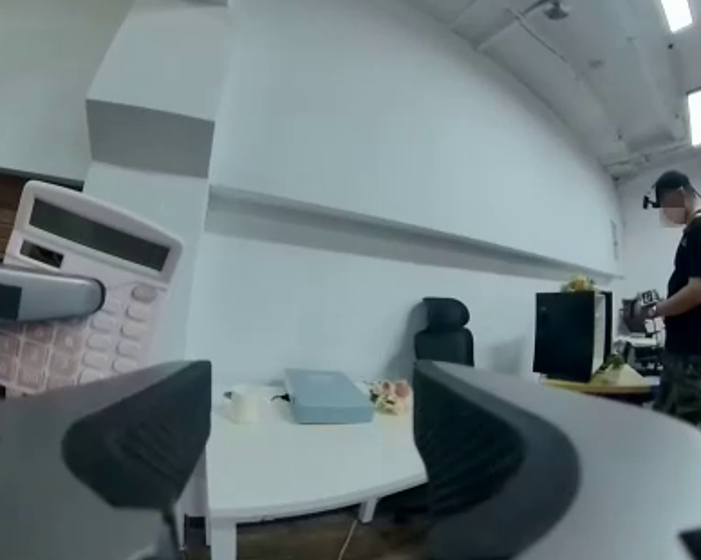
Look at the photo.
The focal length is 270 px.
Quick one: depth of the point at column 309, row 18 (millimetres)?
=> 950 millimeters
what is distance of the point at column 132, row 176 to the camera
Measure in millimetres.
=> 636 millimeters
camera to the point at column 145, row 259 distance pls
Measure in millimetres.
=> 143 millimeters
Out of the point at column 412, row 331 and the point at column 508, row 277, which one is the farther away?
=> The point at column 508, row 277
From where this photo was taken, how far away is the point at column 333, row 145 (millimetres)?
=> 1014 millimeters
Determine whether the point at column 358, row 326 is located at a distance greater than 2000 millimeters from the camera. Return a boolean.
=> False
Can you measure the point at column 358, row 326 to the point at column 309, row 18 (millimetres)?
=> 1529 millimeters
